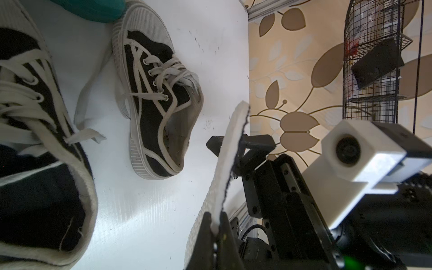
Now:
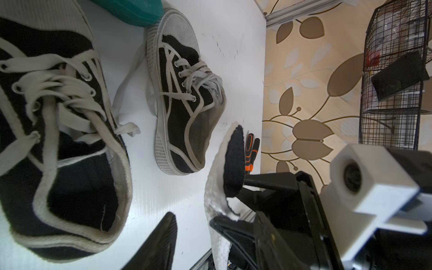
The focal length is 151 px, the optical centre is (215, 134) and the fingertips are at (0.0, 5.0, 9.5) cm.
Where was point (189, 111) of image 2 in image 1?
[161, 111]
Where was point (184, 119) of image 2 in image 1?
[157, 120]
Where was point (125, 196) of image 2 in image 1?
[90, 209]
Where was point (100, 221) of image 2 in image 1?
[59, 240]
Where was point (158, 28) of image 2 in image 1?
[122, 23]
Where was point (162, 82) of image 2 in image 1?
[131, 81]
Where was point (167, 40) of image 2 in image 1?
[133, 37]
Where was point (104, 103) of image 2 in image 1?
[56, 109]
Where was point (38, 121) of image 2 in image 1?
out of view
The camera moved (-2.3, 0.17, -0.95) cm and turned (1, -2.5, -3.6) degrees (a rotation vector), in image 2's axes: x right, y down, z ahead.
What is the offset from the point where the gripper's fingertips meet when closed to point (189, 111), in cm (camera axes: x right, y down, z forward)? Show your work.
In image 1: (161, 111)
Lens distortion: small
Corrected for the turn = (161, 111) rotated by (-1, 2.5, 3.6) degrees = (170, 111)
Parallax in x = 170 − 189 = -19 px
Pixels from centre = 170 − 215 = -45 px
Depth = (focal length × move right − pixels from centre × move ahead) ÷ parallax = (151 × (-2.3) − (-45) × (-0.95)) ÷ (-19) = (-347.3 − 42.75) ÷ (-19) = -390.05 ÷ (-19) = 20.5 cm
Right of the camera = (x − centre x) × depth ÷ focal length = (189 − 215) × 20.5 ÷ 151 = -3.5 cm
Down from the camera = (y − centre y) × depth ÷ focal length = (111 − 134) × 20.5 ÷ 151 = -3.1 cm
From the fingertips = (right, down, depth) − fingertips = (-3.5, -3.1, 20.5) − (0.0, 5.0, 9.5) = (-3.5, -8.1, 11.0) cm
Between the fingers? no
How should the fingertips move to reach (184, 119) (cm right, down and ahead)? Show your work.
In image 1: (157, 120)
Lens distortion: small
Corrected for the turn = (157, 120) rotated by (-1, 2.5, 3.6) degrees = (165, 120)
Parallax in x = 165 − 184 = -19 px
Pixels from centre = 165 − 215 = -50 px
Depth = (focal length × move right − pixels from centre × move ahead) ÷ parallax = (151 × (-2.3) − (-50) × (-0.95)) ÷ (-19) = (-347.3 − 47.5) ÷ (-19) = -394.8 ÷ (-19) = 20.8 cm
Right of the camera = (x − centre x) × depth ÷ focal length = (184 − 215) × 20.8 ÷ 151 = -4.3 cm
Down from the camera = (y − centre y) × depth ÷ focal length = (119 − 134) × 20.8 ÷ 151 = -2.1 cm
From the fingertips = (right, down, depth) − fingertips = (-4.3, -2.1, 20.8) − (0.0, 5.0, 9.5) = (-4.3, -7.1, 11.3) cm
Between the fingers? no
